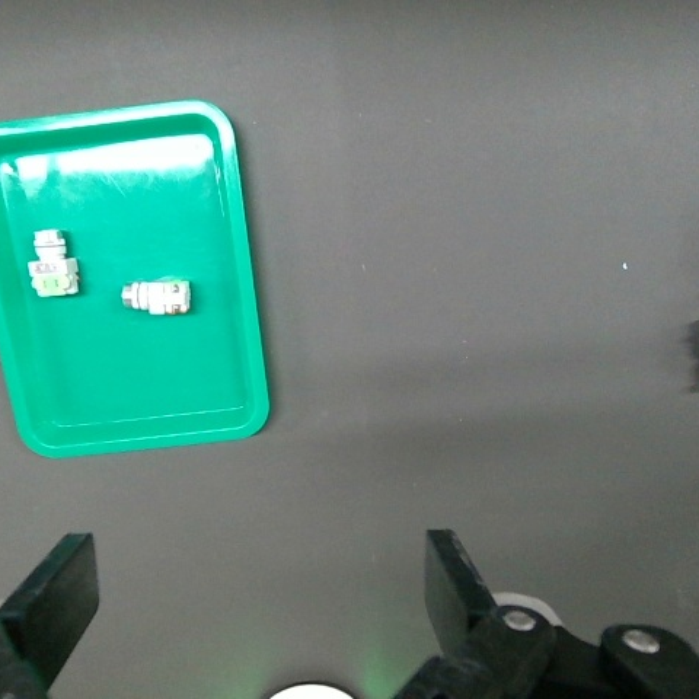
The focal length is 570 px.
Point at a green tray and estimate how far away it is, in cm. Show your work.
Position in the image: (140, 185)
Opposite edges: (90, 113), (134, 449)
Size in the image = √((134 − 90)² + (449 − 113)²) = 339 px
Real size ≈ 33.3 cm
Depth = focal length × real size / size in the image = 570 × 33.3 / 339 = 56.0 cm
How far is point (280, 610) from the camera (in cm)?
67.1
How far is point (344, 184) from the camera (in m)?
0.557
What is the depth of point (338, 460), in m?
0.626
